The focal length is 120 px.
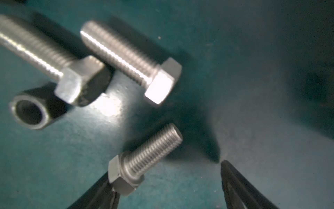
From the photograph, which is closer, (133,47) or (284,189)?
(133,47)

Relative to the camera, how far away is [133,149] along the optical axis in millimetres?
91

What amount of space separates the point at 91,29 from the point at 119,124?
5.6cm

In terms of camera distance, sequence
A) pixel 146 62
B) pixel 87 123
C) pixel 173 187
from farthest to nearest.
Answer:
pixel 173 187
pixel 87 123
pixel 146 62

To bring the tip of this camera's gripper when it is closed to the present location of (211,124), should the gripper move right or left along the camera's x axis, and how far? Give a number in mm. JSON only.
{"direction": "right", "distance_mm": 31}

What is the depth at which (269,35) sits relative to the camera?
0.07 m

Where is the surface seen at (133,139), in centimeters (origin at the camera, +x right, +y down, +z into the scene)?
(-2.8, 2.7, 8.9)

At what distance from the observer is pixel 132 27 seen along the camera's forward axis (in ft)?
0.22

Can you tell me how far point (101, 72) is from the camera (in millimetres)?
64

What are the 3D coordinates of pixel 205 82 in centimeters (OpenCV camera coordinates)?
(2.3, -1.1, 7.9)

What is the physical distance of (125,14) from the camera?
0.07 meters

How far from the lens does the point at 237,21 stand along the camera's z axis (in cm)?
7.0

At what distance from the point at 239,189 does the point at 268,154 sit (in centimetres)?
5.3

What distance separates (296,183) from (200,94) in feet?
0.43

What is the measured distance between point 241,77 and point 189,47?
0.131 ft

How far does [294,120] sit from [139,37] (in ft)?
0.42

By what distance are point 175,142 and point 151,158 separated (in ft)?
0.06

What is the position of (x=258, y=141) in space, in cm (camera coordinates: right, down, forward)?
(7.0, 3.1, 9.5)

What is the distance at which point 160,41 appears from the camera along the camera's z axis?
0.07 m

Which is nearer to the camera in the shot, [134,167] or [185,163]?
[134,167]

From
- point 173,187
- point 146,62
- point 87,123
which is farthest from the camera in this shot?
point 173,187

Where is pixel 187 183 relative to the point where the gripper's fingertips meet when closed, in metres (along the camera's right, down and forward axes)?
(0.016, 0.018, 0.010)

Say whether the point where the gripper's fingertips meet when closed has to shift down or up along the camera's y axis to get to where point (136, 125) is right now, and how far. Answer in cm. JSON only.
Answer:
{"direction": "up", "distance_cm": 3.4}

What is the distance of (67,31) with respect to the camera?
6.7cm

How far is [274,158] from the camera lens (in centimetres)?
10.2

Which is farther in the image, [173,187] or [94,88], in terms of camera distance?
[173,187]

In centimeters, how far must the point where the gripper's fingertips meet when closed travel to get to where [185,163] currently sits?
1.3
